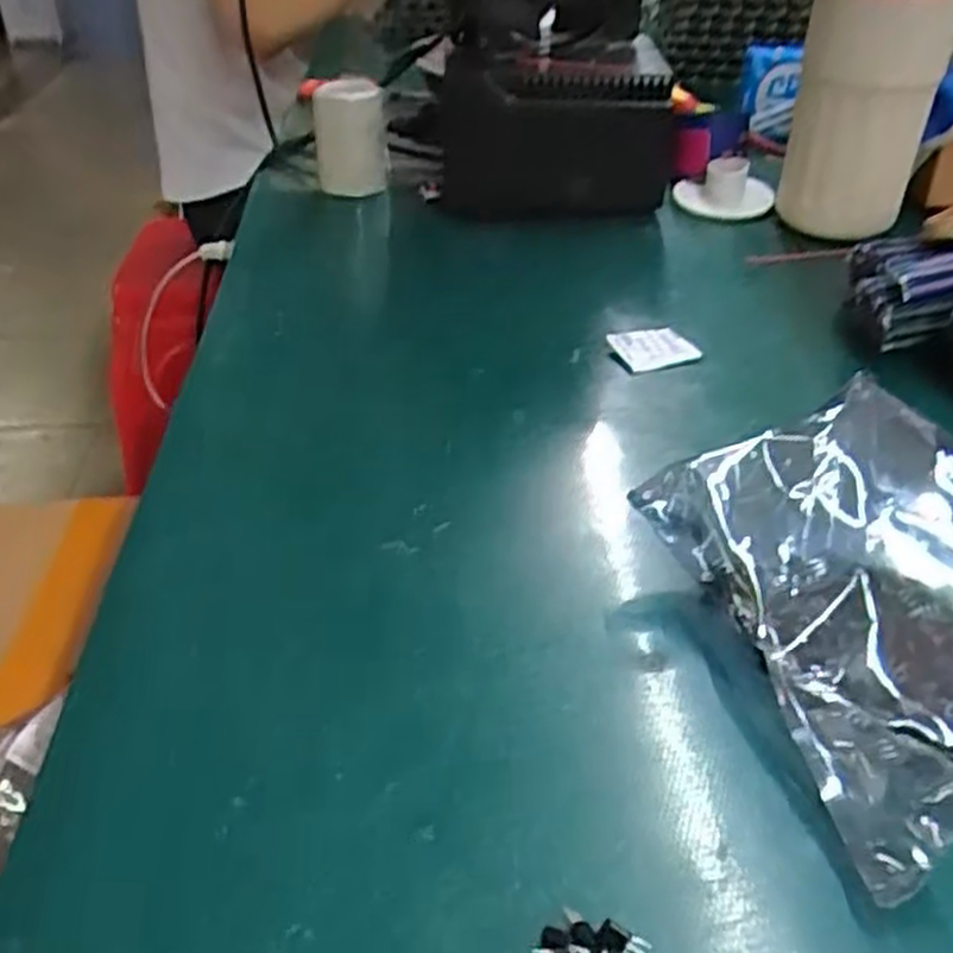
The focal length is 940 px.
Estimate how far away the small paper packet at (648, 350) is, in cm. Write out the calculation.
Edges: (606, 336), (702, 356)
Physical span ~ 4.9 cm
Span in pixels = sqrt((702 - 606)**2 + (356 - 336)**2) = 98 px
Distance from the camera = focal length * physical span / span in pixels = 940 * 4.9 / 98 = 47.0 cm
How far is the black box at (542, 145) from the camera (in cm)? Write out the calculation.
Edges: (438, 135), (674, 135)
Physical span ~ 15.6 cm
Span in pixels = 674 - 438 = 236 px
Distance from the camera = focal length * physical span / span in pixels = 940 * 15.6 / 236 = 62.1 cm
